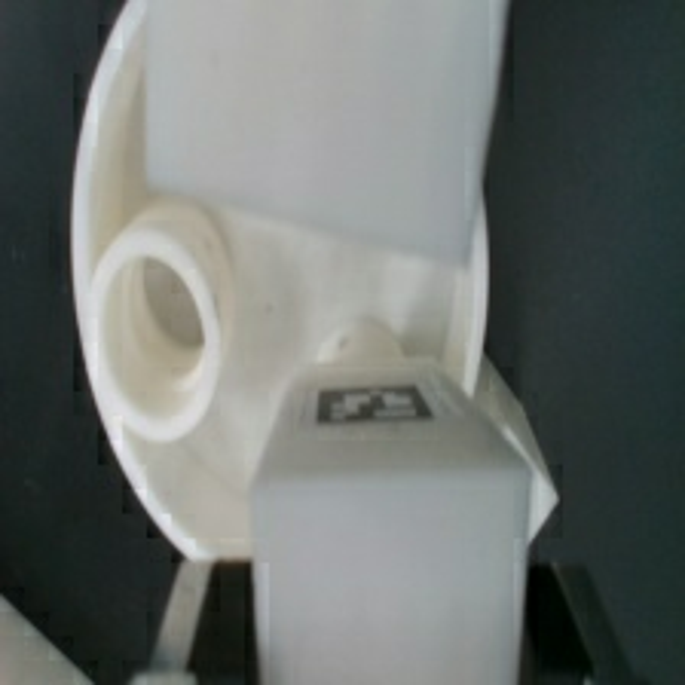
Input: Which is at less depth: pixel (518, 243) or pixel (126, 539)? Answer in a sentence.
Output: Pretty sure it's pixel (518, 243).
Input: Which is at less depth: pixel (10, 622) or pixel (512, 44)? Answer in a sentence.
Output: Pretty sure it's pixel (512, 44).
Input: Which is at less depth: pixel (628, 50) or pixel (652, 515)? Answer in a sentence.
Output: Pretty sure it's pixel (628, 50).
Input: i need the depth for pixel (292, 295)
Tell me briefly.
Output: Somewhere near 0.139 meters.
